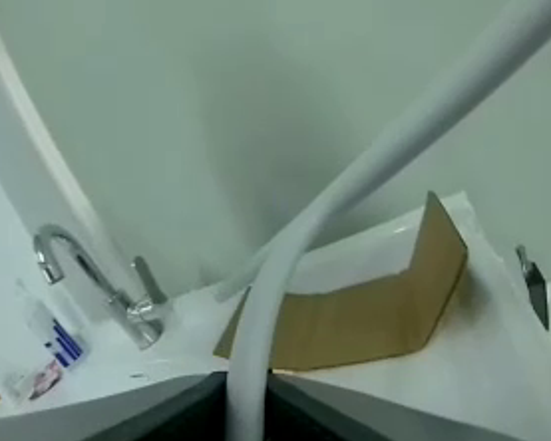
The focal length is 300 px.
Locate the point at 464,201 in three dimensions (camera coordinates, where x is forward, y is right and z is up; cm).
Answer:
(30.6, 20.8, 2.0)

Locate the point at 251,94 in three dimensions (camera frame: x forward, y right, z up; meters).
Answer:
(0.525, -0.041, 0.232)

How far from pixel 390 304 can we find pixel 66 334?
0.706m

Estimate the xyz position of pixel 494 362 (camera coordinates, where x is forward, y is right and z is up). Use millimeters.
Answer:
(176, 153, -98)

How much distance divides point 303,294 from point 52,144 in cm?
79.1

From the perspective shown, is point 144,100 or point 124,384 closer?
point 124,384

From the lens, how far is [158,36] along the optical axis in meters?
0.518

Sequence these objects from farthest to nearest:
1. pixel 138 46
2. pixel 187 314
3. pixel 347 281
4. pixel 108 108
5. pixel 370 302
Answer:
pixel 108 108 > pixel 138 46 > pixel 187 314 > pixel 347 281 > pixel 370 302

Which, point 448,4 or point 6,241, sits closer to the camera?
point 448,4

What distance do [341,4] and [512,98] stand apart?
322 mm

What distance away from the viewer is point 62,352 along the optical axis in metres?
0.567

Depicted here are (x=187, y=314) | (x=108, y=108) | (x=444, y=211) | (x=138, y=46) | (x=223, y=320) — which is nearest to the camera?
(x=444, y=211)

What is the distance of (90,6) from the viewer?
1.704 feet

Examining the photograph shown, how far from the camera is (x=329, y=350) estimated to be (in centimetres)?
28.7

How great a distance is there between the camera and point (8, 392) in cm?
51.0

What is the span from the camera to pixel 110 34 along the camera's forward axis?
0.537 meters

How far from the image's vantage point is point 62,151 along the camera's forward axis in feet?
2.297

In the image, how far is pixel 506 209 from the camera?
48.7 cm

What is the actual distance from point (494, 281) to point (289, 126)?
41.0 cm

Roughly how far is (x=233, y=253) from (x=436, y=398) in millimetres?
537

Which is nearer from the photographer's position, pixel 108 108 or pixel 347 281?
pixel 347 281

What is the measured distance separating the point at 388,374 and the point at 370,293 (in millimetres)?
113

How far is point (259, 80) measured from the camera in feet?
1.678
